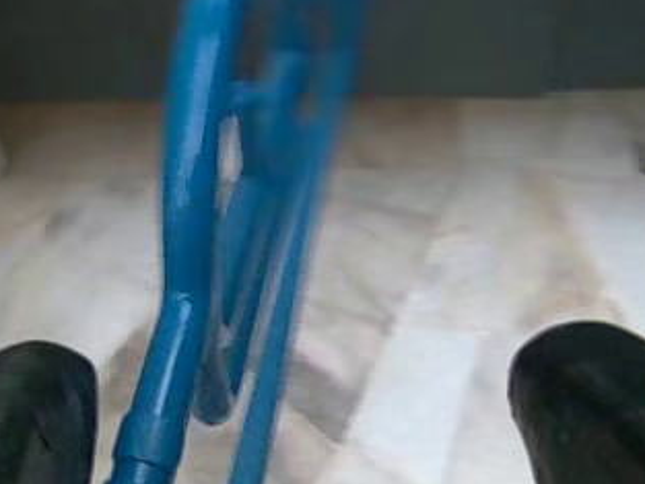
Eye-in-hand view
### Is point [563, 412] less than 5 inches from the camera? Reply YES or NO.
YES

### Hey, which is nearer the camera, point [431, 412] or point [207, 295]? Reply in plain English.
Out of point [431, 412] and point [207, 295], closest to the camera is point [207, 295].

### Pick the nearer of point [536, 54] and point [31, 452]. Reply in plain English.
Between point [31, 452] and point [536, 54], the nearer to the camera turns out to be point [31, 452].

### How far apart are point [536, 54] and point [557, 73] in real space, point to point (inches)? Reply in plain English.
The estimated distance from point [557, 73] to point [536, 54] is 1.2 inches.

